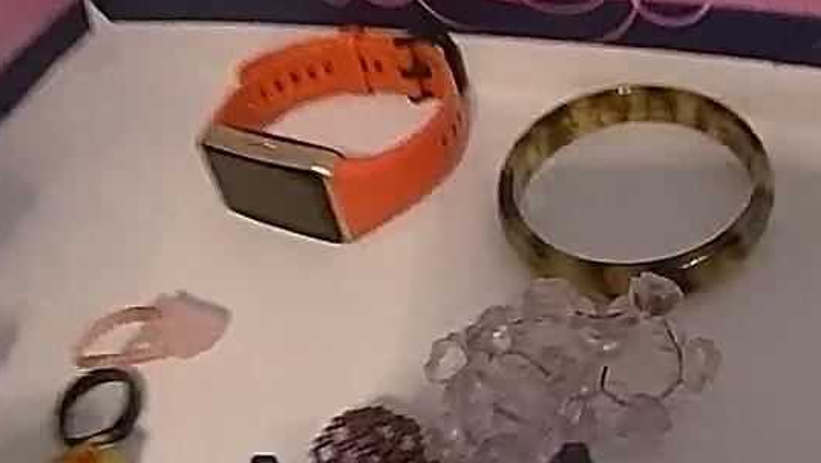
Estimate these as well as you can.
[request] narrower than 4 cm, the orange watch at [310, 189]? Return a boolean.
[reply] false
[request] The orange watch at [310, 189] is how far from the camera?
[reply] about 21.3 cm
